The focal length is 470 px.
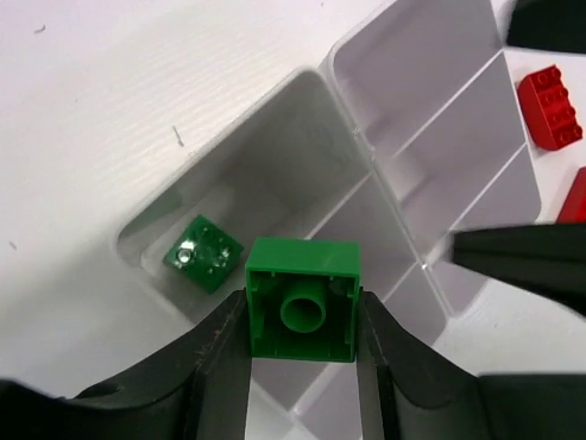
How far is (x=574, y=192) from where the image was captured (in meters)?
0.365

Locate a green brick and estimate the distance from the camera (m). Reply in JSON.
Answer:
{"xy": [302, 300], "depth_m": 0.138}

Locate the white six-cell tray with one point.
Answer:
[339, 67]

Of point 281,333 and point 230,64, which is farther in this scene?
point 230,64

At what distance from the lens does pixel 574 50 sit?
121 mm

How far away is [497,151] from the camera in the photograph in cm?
25.9

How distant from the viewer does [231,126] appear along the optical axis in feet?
0.512

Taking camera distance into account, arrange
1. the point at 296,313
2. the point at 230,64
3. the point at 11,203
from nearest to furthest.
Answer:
the point at 296,313 → the point at 11,203 → the point at 230,64

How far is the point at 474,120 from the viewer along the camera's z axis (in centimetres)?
25.9

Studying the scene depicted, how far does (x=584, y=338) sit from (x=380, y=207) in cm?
27.0

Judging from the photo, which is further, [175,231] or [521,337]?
[521,337]

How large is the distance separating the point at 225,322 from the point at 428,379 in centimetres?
5.4

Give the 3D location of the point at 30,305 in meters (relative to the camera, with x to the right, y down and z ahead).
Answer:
(-0.138, 0.045, 0.251)

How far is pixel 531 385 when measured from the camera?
0.032 metres

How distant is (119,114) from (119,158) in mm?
26

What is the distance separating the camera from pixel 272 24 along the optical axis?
12.20 inches

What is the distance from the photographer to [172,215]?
0.259 m

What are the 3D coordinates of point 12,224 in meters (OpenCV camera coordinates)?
(-0.147, 0.003, 0.253)

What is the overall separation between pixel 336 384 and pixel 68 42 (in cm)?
23.5
